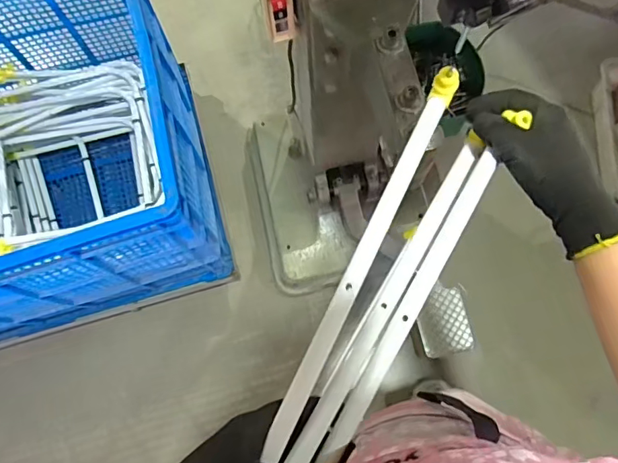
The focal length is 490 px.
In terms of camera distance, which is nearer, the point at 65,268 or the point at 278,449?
the point at 278,449

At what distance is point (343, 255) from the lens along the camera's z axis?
4.406ft

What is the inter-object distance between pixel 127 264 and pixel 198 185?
0.230m

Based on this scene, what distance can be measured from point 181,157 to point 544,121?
0.748 metres

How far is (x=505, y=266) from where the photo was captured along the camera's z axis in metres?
1.402

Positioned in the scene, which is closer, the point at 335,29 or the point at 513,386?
the point at 335,29

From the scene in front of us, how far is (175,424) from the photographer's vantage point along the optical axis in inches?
52.62

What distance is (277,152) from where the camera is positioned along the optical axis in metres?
1.402

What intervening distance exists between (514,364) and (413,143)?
3.943ft

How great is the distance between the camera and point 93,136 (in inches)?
54.06

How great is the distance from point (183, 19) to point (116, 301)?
1.087 meters

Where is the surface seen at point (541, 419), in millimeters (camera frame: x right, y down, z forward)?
(642, 517, 1361)

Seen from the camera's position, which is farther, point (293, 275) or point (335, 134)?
point (293, 275)

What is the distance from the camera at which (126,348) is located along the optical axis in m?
1.359

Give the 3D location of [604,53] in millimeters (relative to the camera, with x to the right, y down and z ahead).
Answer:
(970, -586, 1585)

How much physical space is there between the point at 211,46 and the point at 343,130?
86.3cm

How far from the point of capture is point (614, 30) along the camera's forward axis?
1557mm

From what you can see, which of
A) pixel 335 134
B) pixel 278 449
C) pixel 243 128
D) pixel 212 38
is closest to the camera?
pixel 278 449

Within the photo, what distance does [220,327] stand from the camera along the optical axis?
1.353 m

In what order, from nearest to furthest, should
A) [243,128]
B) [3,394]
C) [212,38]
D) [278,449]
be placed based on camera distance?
[278,449], [3,394], [243,128], [212,38]

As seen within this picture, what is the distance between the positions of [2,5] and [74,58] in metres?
0.195

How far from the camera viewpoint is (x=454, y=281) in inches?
58.47

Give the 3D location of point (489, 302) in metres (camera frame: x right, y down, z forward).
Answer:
(0.533, 0.209, 1.449)
